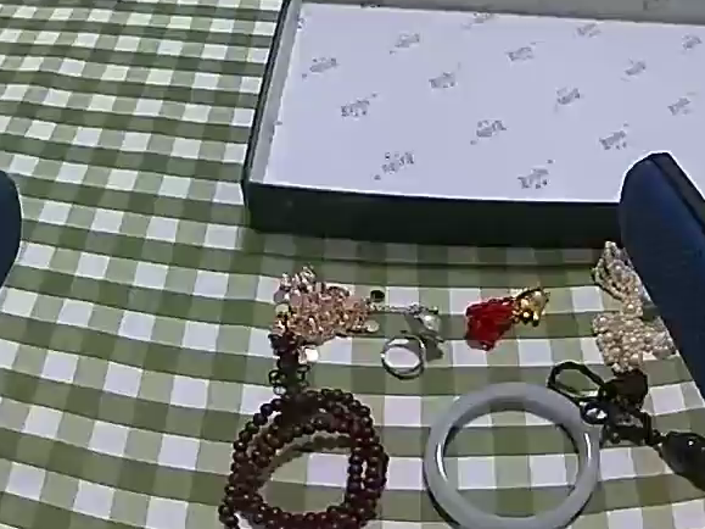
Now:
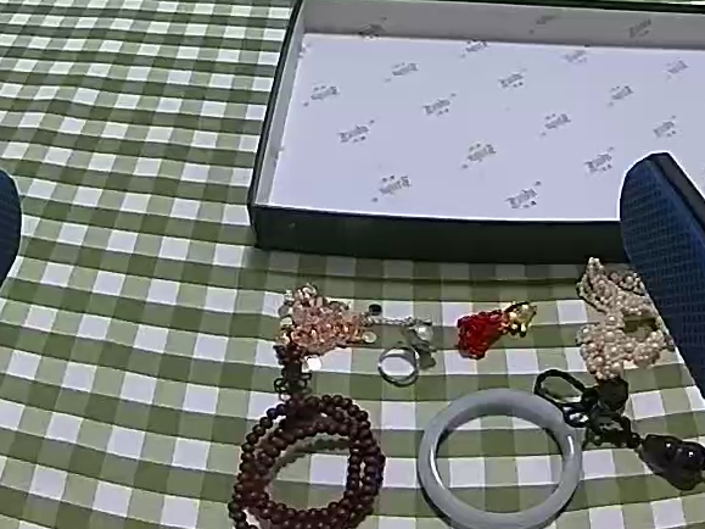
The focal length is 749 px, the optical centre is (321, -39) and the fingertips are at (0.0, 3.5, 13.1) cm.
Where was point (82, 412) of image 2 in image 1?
[62, 405]
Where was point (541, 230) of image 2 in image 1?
[553, 212]
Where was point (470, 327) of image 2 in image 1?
[480, 315]
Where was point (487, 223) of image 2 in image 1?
[497, 204]
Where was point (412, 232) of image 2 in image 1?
[416, 212]
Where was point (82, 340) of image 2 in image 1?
[63, 327]
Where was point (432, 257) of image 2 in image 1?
[439, 240]
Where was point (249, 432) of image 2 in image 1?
[242, 428]
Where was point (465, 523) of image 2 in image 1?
[475, 528]
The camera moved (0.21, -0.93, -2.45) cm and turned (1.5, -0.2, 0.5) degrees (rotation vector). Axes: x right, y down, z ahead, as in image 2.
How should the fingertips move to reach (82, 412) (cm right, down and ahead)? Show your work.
In image 1: (62, 405)
Lens distortion: too large to triangulate
Depth by eye ≈ 27.4 cm
Right of the camera ≈ -10.6 cm
Down from the camera ≈ 19.9 cm
From the fingertips = (right, down, depth) - fingertips = (-10.6, 19.9, 27.4) - (0.0, 3.5, 13.1) = (-10.6, 16.4, 14.3) cm
Between the fingers? no
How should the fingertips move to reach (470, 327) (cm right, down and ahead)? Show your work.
In image 1: (480, 315)
Lens distortion: large, but it has little effect on this depth
Without the rotation = (480, 315) rotated by (-1.5, 0.2, -0.5) degrees = (488, 338)
Parallax in x = 488 - 470 = 18 px
Pixels from centre = 488 - 321 = 167 px
Depth = (focal length * move right - pixels from centre * move ahead) / parallax = (749 * 0.21 - 167 * (-2.45)) / 18 = (157.29 - (-409.15)) / 18 = 566.44 / 18 = 31.5 cm
Right of the camera ≈ 6.9 cm
Down from the camera ≈ 17.1 cm
From the fingertips = (right, down, depth) - fingertips = (6.9, 17.1, 31.5) - (0.0, 3.5, 13.1) = (6.9, 13.6, 18.4) cm
Between the fingers? no
